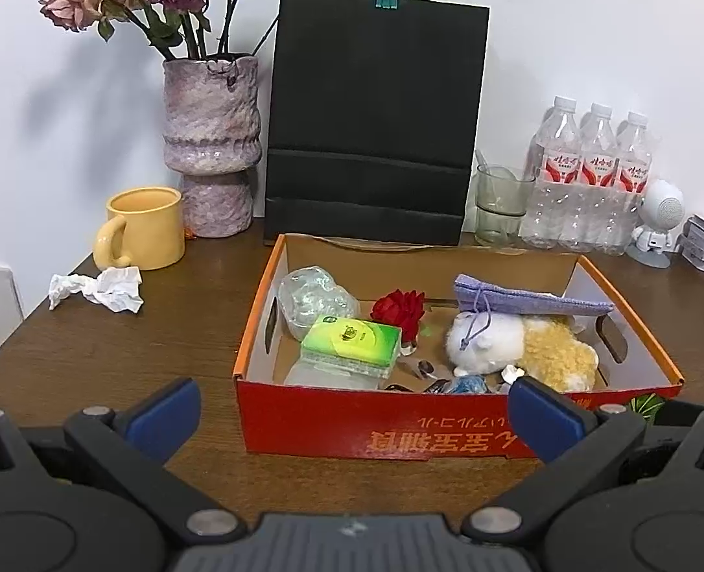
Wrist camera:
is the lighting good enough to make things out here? yes, the scene is brightly and fairly evenly lit, so most things are easy to make out.
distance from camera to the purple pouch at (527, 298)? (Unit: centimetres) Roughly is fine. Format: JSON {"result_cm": 39}
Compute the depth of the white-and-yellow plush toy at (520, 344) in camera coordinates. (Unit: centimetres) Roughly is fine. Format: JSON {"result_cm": 40}
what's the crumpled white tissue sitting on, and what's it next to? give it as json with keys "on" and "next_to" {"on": "brown table", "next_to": "yellow mug"}
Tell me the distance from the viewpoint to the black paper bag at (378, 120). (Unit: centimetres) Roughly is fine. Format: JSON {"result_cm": 56}
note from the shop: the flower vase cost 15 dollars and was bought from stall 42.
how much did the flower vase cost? the flower vase cost 15 dollars.
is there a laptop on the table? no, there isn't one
